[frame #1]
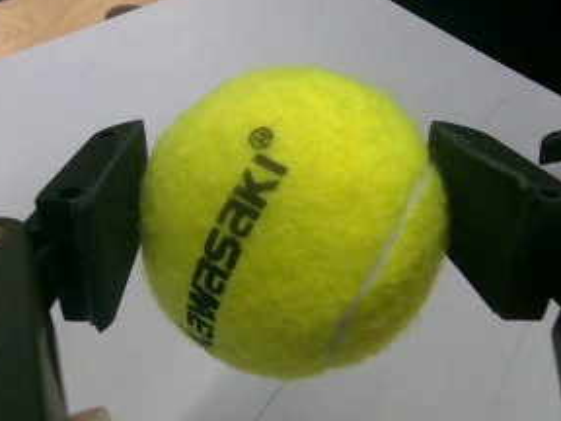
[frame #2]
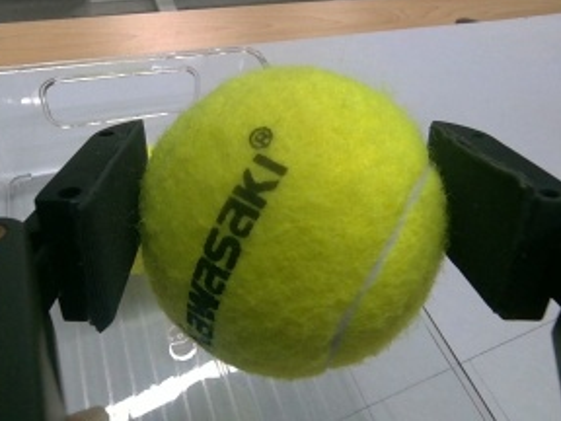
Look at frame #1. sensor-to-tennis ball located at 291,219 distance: 6.1 cm
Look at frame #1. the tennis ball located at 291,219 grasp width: 5.5 cm
